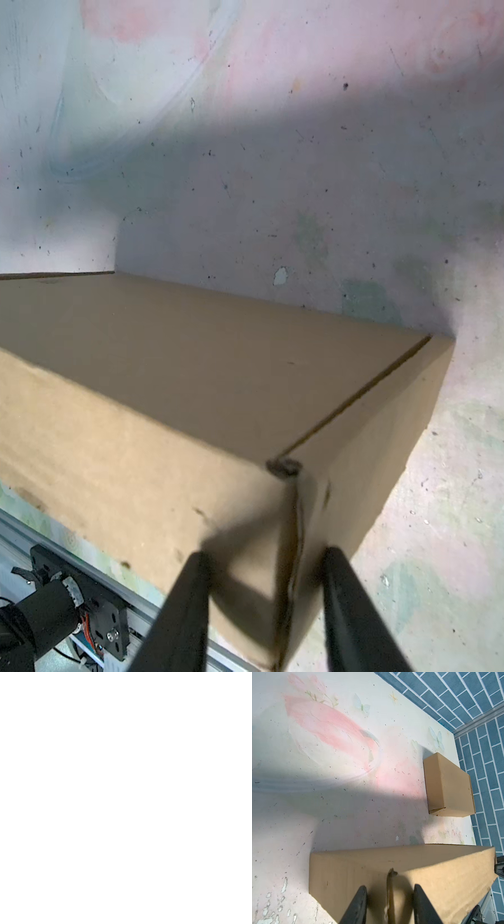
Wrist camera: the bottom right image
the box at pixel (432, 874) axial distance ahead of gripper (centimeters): 1.8
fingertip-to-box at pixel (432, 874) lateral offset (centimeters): right 3.7
